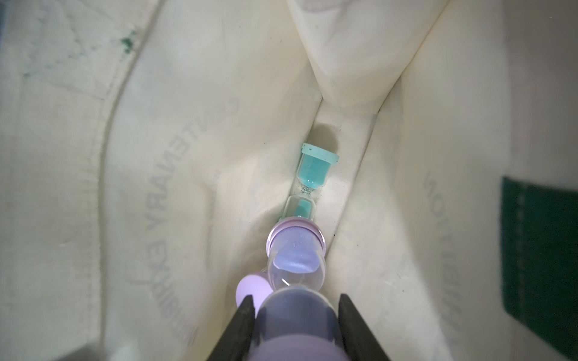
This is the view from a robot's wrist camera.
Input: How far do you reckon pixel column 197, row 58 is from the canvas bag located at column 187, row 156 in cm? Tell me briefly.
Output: Around 5.6 cm.
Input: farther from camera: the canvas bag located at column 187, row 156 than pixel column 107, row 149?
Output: yes
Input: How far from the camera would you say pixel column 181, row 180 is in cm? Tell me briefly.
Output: Looks like 13.4 cm.
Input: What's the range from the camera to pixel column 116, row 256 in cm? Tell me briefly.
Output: Approximately 10.4 cm.
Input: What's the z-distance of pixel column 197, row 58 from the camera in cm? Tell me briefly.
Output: Roughly 10.3 cm from the viewpoint.
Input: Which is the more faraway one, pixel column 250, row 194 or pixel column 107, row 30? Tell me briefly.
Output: Farther: pixel column 250, row 194
